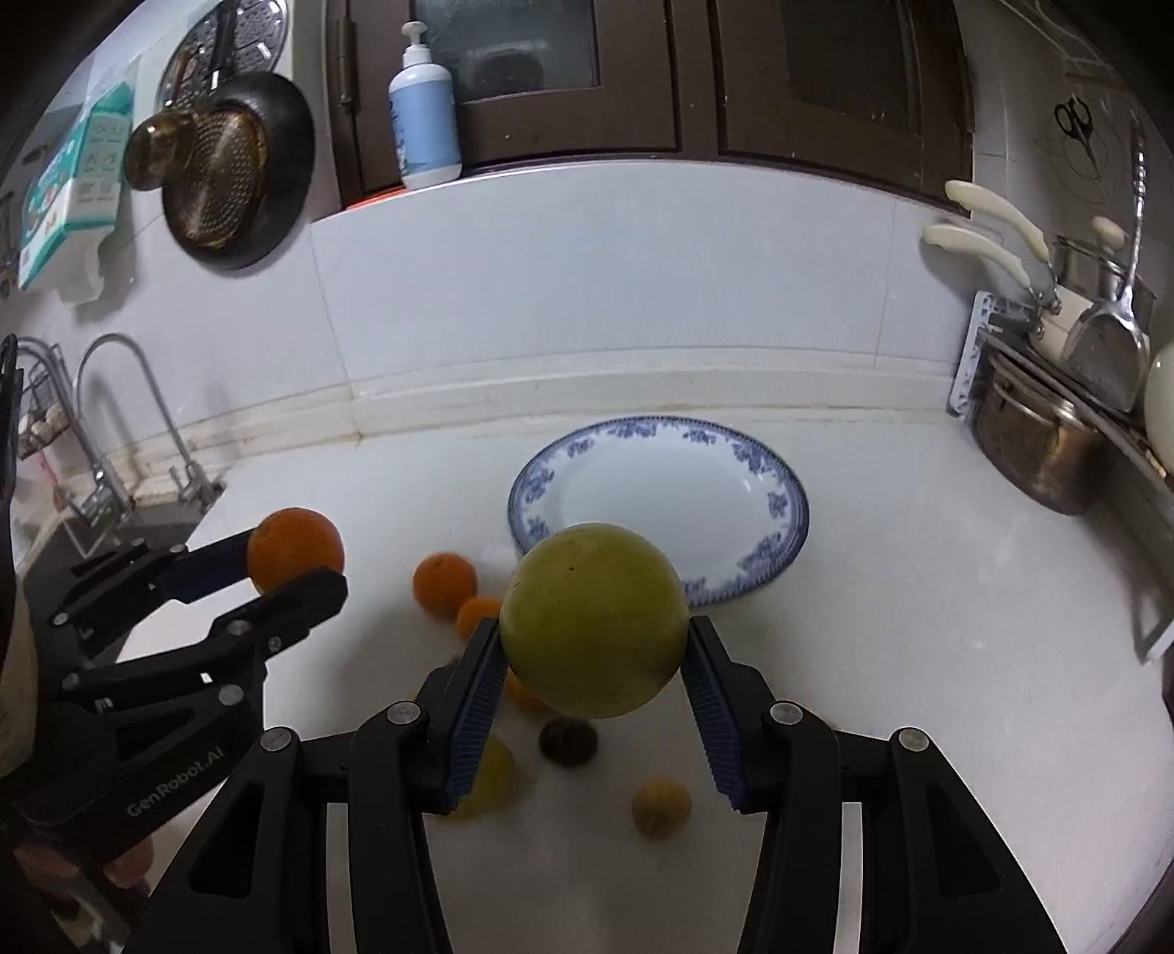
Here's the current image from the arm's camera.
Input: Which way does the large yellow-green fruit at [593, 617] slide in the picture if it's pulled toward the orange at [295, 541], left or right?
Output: left
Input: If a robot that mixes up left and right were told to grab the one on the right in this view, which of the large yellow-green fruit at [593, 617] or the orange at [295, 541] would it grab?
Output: the orange
